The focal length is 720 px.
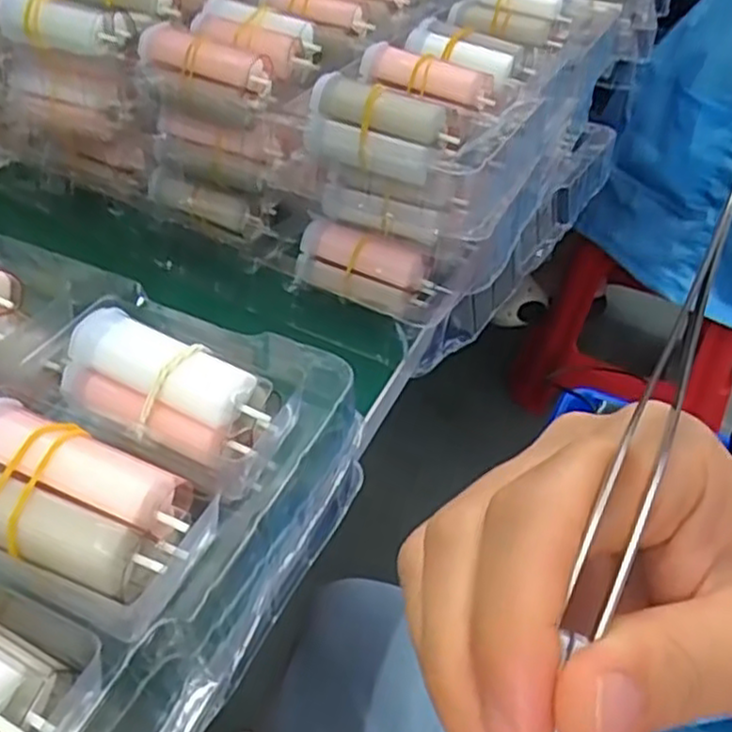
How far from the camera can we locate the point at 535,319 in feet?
4.584

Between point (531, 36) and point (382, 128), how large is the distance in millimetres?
166

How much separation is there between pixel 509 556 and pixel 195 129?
30.5cm

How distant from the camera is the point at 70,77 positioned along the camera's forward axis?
0.386 meters

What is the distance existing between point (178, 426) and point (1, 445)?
0.166 feet

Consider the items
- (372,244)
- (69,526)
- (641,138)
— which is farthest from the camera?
(641,138)

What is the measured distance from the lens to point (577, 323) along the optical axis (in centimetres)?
143.6

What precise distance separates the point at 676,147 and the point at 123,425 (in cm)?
105.6

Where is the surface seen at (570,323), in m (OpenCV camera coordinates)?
(0.406, -0.085, 1.428)

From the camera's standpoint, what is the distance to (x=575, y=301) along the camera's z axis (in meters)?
1.408

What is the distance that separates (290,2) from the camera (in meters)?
0.421

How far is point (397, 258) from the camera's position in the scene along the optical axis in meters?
0.349

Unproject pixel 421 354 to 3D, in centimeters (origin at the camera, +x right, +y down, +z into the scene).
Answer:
(2.5, -0.5, 32.3)

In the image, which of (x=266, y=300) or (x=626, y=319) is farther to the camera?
(x=626, y=319)

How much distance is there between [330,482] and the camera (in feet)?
0.864

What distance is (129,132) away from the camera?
1.296 ft

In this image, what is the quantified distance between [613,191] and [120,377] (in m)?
1.031

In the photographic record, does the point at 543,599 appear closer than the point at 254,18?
Yes

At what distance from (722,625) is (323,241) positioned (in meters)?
0.267

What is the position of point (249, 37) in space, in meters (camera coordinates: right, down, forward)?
(-0.061, -0.174, 0.380)

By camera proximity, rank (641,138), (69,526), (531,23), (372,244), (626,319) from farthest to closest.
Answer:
(626,319)
(641,138)
(531,23)
(372,244)
(69,526)

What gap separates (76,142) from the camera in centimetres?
40.9
